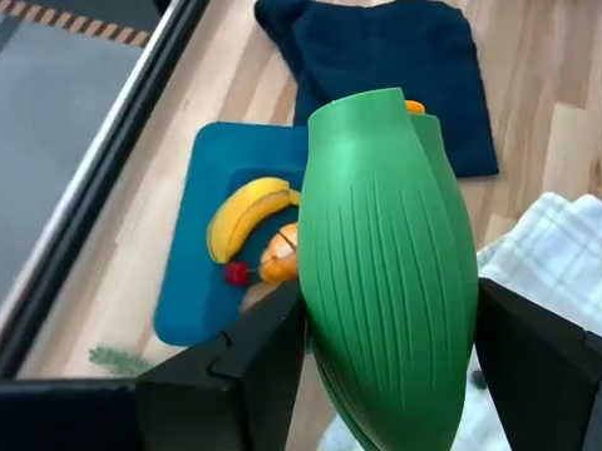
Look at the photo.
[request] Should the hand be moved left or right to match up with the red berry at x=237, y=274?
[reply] Left
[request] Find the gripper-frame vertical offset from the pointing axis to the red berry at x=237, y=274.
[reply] 104 millimeters down
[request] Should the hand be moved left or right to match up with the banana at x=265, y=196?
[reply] Left
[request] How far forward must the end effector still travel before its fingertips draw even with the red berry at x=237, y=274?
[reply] ~223 millimeters
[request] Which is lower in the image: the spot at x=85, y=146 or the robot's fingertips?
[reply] The robot's fingertips
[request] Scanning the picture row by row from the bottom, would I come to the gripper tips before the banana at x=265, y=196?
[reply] Yes
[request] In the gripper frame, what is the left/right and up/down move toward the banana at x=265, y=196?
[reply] 95 millimeters left; 41 millimeters down
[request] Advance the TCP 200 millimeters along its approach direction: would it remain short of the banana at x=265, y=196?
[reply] Yes
